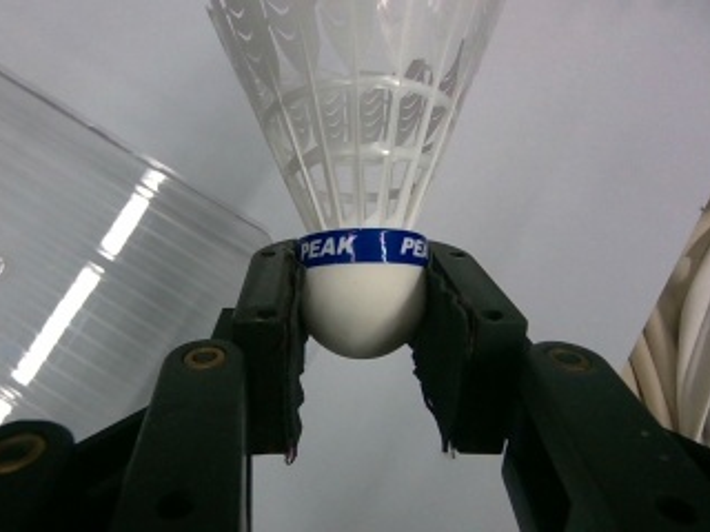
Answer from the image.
Question: Which is farther from the spot the photo was taken from, the white shuttlecock at [364, 300] or the spot at pixel [41, 80]?
Answer: the spot at pixel [41, 80]

Question: What's the as-the-crow-flies distance from the white shuttlecock at [364, 300] to the spot at pixel [167, 391]? Use meters.
Answer: approx. 0.042 meters

Question: Give the depth of the spot at pixel [267, 473] relative to the camera. Use meters.
Answer: approx. 0.241 meters

